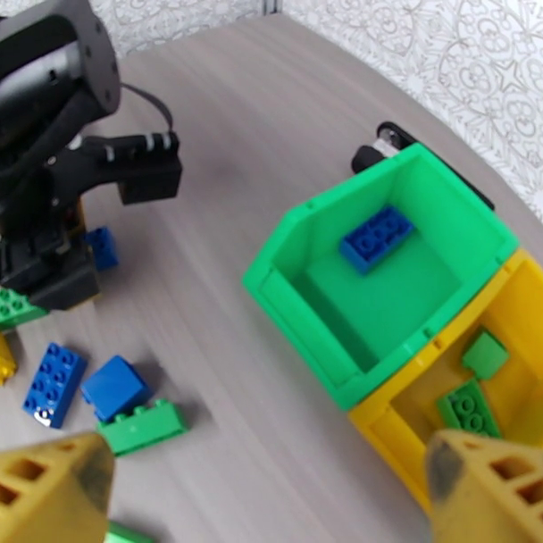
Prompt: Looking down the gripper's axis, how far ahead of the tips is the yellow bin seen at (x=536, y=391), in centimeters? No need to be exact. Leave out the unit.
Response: 12

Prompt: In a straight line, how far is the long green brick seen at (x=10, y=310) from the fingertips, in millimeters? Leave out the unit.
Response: 293

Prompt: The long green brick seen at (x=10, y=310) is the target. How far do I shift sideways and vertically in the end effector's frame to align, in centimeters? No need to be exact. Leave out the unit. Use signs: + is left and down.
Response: 23, 7

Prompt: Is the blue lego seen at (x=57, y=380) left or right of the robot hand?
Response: left

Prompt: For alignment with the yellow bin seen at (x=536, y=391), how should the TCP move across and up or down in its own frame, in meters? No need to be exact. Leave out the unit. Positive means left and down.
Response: -0.23, 0.12

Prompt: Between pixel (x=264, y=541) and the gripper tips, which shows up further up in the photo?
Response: the gripper tips

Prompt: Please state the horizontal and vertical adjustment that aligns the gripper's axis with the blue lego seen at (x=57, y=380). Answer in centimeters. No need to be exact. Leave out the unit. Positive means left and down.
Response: 17, 10

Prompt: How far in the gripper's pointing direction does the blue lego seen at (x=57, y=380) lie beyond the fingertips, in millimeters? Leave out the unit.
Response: 118

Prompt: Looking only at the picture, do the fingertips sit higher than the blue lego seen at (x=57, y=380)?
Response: no

